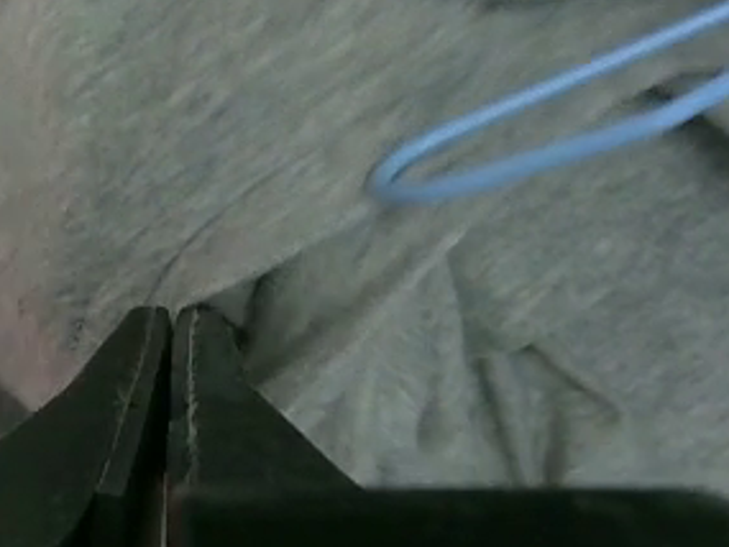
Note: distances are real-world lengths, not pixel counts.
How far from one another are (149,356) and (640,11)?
0.14 meters

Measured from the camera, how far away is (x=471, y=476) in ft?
0.84

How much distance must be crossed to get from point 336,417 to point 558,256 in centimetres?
8.1

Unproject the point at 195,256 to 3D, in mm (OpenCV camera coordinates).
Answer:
(-30, -3, 175)

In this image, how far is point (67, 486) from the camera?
0.08 metres

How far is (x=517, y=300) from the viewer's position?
9.98 inches

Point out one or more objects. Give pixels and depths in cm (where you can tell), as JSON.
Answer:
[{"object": "grey fabric", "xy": [149, 108], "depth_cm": 17.5}, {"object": "hanger", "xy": [587, 80]}]

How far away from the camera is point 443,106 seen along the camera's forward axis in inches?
7.84

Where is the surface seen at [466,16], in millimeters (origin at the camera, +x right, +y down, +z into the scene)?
(19, -50, 196)

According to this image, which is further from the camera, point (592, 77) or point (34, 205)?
point (592, 77)

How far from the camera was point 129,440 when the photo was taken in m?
0.09

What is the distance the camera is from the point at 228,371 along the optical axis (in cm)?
11.4

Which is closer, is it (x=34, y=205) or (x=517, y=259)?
(x=34, y=205)

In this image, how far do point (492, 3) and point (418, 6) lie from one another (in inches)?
0.66

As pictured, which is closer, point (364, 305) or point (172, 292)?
point (172, 292)

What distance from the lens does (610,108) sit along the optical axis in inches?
9.22

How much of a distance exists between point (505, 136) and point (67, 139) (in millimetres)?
90

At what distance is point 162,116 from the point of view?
17.5 centimetres
